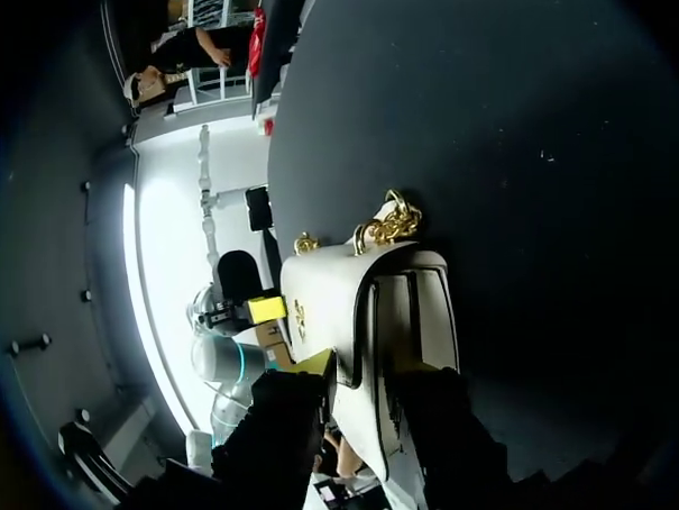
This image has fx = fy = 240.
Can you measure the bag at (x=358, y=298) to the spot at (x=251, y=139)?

Around 362.5 centimeters.

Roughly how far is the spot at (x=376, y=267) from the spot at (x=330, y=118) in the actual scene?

I'd say 16.2 centimeters.

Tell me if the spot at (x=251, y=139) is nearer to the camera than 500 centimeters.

yes

